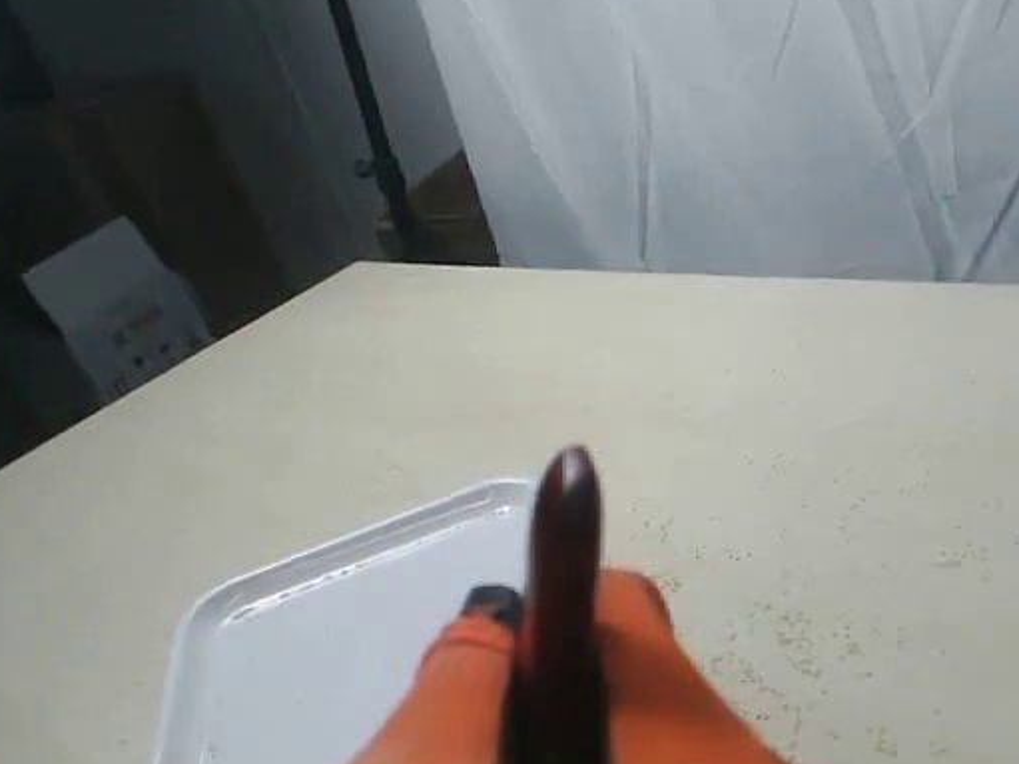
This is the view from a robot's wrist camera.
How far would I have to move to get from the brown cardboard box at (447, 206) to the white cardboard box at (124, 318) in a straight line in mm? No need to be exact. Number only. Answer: 726
